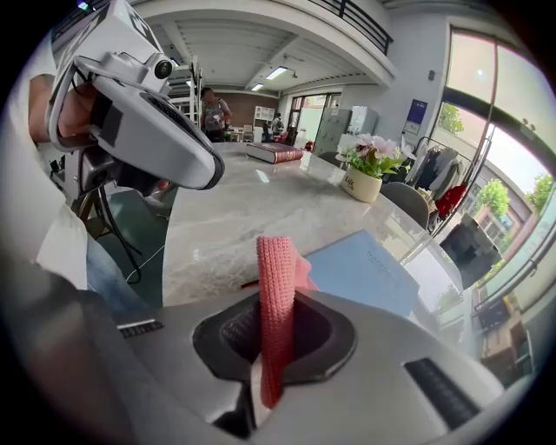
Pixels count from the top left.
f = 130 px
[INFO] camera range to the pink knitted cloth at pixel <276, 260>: 8.2 cm.
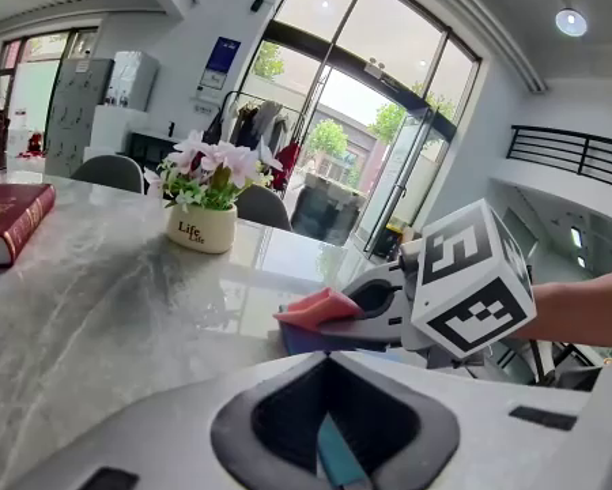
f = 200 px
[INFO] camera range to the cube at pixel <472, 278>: 9.1 cm.
